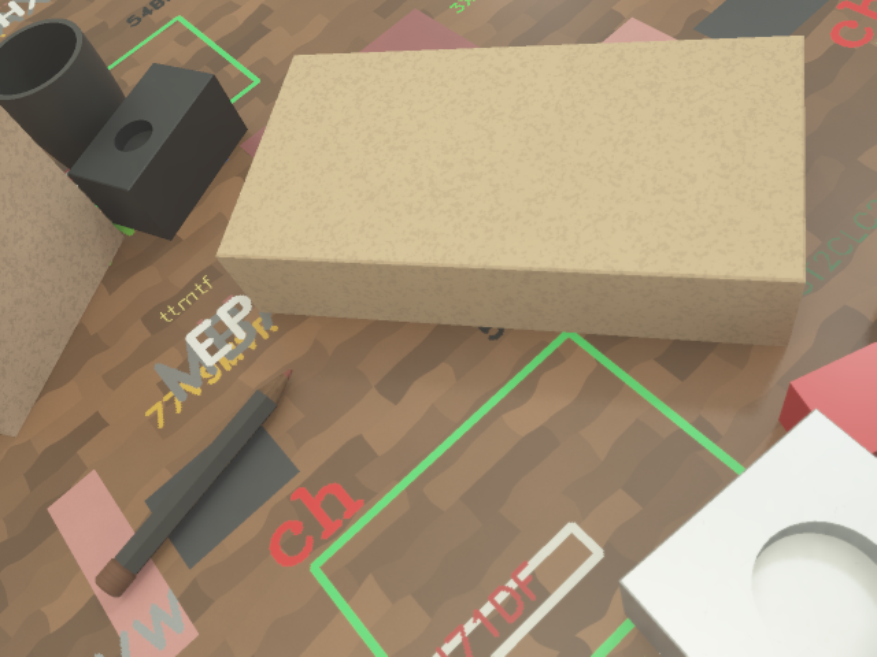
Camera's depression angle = 57°
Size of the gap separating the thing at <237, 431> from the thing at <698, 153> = 2.5 cm
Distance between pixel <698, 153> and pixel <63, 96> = 25.3 cm
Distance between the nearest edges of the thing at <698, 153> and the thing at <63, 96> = 8.6 cm
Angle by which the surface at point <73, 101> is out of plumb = 2°
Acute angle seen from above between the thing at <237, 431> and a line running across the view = 52°
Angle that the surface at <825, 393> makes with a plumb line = 90°
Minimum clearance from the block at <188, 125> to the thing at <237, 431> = 9.6 cm
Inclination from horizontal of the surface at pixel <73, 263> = 90°
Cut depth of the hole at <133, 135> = 0.7 cm
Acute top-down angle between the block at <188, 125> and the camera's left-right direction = 64°
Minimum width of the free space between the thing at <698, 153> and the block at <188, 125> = 3.9 cm
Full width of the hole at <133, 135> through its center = 1.8 cm
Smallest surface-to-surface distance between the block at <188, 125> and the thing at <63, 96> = 0.6 cm
